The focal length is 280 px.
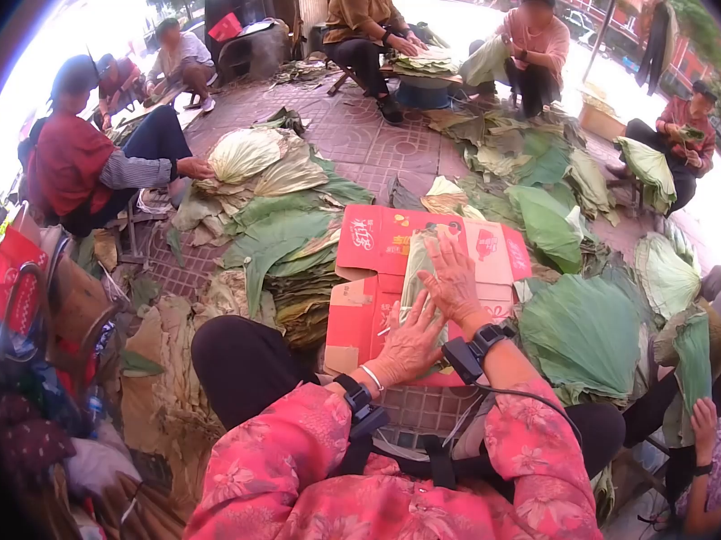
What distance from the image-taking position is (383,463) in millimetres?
310

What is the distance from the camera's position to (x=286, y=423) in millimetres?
290

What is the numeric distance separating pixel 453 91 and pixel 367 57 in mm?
649

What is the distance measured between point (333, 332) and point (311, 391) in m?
0.19

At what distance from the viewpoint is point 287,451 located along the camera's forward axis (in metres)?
0.26

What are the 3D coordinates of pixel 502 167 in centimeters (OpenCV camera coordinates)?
(58.3, -43.6, 98.4)

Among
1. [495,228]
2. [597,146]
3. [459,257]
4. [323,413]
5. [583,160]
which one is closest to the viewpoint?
[323,413]

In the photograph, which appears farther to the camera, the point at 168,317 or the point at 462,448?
the point at 168,317

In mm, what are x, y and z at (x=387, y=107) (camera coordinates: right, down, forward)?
(119, -815, 1209)

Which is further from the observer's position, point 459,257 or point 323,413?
point 459,257

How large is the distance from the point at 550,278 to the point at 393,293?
0.51m

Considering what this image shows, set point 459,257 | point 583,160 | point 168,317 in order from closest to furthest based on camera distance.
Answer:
point 459,257
point 168,317
point 583,160

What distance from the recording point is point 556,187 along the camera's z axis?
0.94 meters

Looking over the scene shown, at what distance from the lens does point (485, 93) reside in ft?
4.23

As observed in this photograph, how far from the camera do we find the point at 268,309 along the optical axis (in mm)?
664

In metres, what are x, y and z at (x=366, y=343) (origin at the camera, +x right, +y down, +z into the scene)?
(0.010, 0.138, 0.508)

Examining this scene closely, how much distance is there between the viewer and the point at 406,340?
1.381 ft

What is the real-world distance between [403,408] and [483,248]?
0.45 m

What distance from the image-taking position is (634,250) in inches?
32.67

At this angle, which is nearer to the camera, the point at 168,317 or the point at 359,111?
the point at 168,317

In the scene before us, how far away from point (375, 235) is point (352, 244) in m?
0.06

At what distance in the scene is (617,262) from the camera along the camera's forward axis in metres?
0.75

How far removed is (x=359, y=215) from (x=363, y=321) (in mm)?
247
